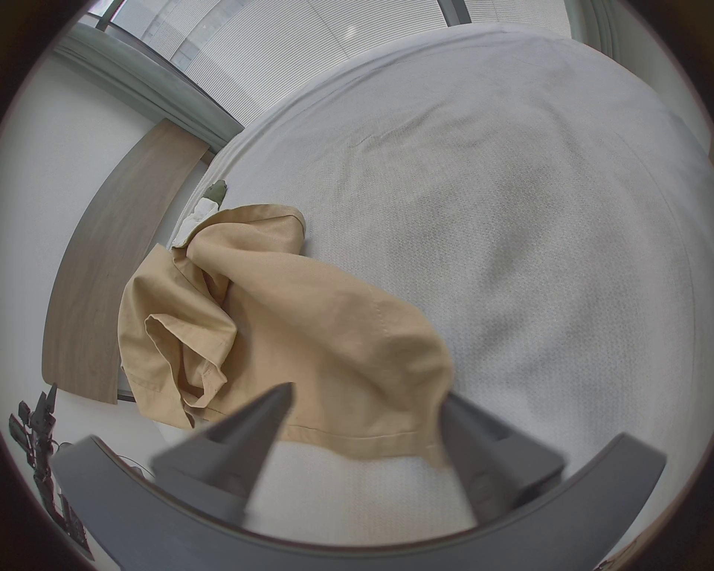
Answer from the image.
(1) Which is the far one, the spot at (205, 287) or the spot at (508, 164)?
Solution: It's the spot at (205, 287).
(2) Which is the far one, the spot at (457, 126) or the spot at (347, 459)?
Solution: It's the spot at (457, 126).
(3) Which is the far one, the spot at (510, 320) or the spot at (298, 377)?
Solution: It's the spot at (298, 377).
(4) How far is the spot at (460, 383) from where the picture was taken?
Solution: 8.1 centimeters.
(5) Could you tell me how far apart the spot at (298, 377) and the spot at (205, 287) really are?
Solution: Around 13.3 centimeters.
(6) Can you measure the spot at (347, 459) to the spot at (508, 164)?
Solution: approx 21.7 centimeters
